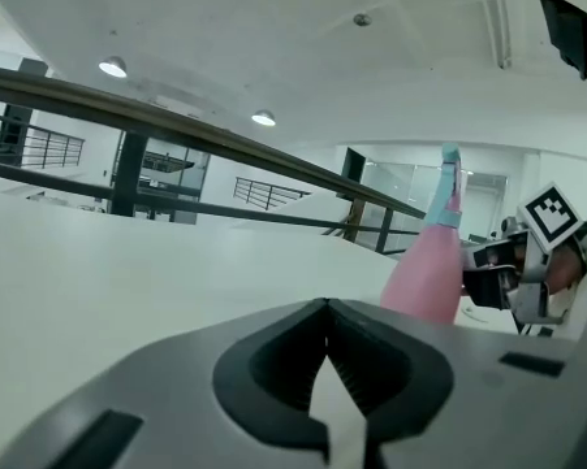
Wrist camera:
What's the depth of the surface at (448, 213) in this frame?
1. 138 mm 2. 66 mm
1. 138 mm
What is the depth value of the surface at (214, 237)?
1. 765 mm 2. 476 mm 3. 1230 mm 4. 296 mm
2. 476 mm
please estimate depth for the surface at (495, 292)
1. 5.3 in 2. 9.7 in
1. 5.3 in
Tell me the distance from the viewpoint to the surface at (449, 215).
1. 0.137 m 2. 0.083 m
1. 0.137 m
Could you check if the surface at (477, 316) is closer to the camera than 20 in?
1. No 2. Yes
2. Yes
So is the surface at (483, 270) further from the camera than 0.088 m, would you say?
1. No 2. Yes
2. Yes
